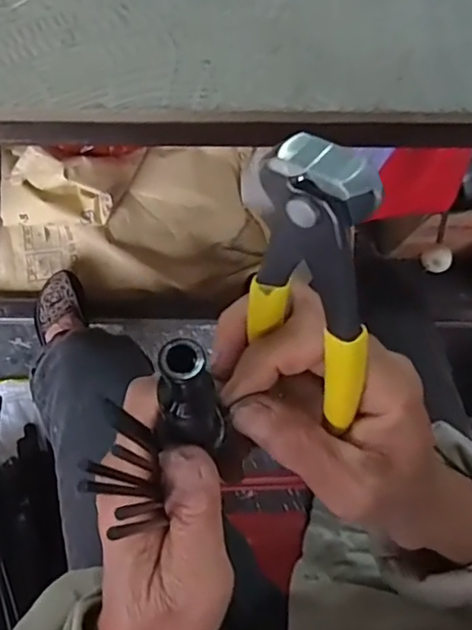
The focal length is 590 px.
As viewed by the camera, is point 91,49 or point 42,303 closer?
point 91,49

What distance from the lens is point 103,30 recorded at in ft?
1.245

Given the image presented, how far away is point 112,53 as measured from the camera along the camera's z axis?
0.375 m

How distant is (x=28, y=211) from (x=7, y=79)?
65.7 cm

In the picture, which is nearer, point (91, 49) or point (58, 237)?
point (91, 49)

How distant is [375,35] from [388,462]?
306mm

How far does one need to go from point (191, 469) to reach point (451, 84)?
0.332 metres

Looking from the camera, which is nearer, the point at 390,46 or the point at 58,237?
the point at 390,46

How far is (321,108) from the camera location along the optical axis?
1.259 feet

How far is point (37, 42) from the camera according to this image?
0.370 meters

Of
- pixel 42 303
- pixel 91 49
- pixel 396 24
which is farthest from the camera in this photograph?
pixel 42 303

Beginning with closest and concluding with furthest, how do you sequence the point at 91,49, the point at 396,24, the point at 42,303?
the point at 91,49 < the point at 396,24 < the point at 42,303

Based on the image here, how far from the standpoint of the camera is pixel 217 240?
3.754ft

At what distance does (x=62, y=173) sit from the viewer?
93.6 centimetres

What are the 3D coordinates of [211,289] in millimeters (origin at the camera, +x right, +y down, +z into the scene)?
(-49, -50, 1075)

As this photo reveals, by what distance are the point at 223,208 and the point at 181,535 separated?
98.1 cm

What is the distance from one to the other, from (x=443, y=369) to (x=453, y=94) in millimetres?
249

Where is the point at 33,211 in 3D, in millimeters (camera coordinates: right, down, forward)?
(-355, -182, 981)

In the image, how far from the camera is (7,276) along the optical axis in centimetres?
101.8

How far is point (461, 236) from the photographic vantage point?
112.7 centimetres

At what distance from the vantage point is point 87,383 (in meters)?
0.535

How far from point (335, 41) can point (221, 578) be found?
0.340 m

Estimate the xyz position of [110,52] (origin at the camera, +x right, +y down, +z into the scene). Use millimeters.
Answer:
(-85, -177, 375)
